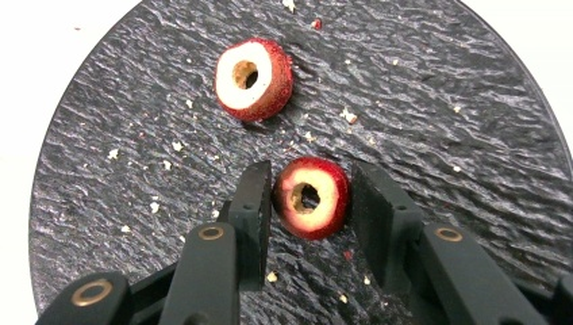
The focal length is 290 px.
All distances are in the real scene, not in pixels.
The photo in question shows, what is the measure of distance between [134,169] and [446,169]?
5.14 inches

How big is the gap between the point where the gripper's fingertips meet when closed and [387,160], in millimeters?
30

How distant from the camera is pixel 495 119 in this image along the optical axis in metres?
0.094

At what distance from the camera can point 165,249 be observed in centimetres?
13.0

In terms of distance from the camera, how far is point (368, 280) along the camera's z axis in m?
0.107

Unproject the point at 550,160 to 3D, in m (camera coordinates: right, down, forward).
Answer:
(0.079, -0.001, 0.087)

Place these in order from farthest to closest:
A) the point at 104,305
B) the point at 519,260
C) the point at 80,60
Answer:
1. the point at 80,60
2. the point at 519,260
3. the point at 104,305

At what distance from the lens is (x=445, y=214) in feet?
0.328

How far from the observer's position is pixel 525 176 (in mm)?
90

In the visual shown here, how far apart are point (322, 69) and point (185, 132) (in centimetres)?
6.6

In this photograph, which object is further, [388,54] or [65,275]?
[65,275]

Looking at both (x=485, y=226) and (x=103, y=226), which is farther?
(x=103, y=226)

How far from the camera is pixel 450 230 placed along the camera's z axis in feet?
0.218

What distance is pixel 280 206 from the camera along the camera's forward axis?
8.7cm

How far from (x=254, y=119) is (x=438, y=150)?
68mm

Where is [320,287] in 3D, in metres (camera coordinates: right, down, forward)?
(0.013, 0.048, 0.112)

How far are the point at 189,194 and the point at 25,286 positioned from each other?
117mm

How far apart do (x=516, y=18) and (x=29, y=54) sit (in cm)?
25.5

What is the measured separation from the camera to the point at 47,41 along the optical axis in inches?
6.91

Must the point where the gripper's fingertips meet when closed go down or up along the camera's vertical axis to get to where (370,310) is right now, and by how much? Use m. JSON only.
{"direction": "down", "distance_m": 0.047}

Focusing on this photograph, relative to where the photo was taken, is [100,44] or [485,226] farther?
[100,44]

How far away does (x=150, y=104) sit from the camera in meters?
0.135

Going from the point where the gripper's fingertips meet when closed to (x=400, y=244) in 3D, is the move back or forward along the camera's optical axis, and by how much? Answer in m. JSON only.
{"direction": "back", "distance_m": 0.042}

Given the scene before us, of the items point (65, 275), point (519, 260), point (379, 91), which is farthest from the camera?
point (65, 275)

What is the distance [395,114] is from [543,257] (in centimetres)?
6.2

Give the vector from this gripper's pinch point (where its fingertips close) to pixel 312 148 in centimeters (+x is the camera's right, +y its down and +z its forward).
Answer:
(0.2, -1.2, 0.6)

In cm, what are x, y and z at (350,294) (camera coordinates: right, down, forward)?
(2.4, 4.9, 10.8)
